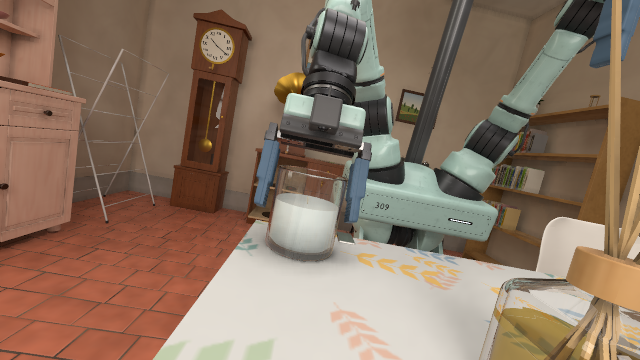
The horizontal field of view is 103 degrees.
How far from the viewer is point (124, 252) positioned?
161.4 centimetres

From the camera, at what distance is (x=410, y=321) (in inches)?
7.87

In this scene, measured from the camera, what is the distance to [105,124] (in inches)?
95.19

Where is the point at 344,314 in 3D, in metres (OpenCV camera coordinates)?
(0.018, 0.100, 0.192)

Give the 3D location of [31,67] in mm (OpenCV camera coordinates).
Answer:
(-1775, -692, 1579)

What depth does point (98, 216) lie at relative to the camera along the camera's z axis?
80.91 inches

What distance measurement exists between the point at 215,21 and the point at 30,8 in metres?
1.267

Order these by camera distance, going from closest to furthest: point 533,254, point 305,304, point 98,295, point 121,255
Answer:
1. point 305,304
2. point 98,295
3. point 121,255
4. point 533,254

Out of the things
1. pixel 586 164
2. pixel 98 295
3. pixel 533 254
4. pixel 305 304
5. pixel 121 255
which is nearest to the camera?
pixel 305 304

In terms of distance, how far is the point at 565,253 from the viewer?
0.742 meters

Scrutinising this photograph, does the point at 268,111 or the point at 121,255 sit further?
the point at 268,111

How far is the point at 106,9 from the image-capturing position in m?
2.189

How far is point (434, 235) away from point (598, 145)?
2.189m

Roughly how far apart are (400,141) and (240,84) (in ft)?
6.249

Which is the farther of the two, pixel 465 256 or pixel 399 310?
pixel 465 256

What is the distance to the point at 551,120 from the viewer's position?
2260 millimetres

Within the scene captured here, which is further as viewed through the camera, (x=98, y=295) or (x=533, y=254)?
(x=533, y=254)

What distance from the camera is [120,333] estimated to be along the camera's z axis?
1.026 m

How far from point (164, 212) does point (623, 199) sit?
3.603 meters

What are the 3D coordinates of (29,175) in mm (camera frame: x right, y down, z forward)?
(-1594, -25, 1408)

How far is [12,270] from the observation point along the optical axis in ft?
4.105

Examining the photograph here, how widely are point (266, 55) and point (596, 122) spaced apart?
2.984 metres

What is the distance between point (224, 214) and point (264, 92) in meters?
1.398
